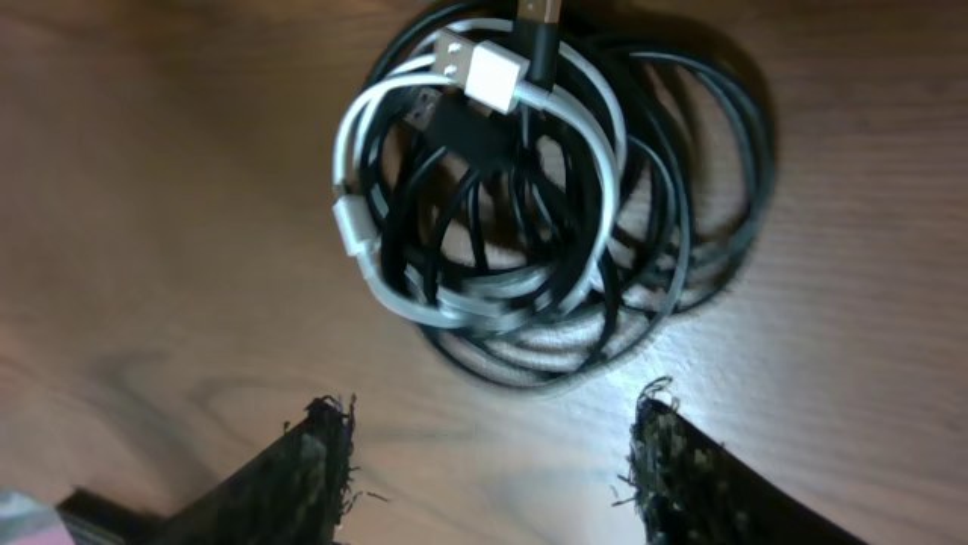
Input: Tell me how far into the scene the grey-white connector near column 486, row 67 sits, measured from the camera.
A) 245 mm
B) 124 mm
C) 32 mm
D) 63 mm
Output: B)
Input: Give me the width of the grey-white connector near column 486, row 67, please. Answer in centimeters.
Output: 1.4 cm
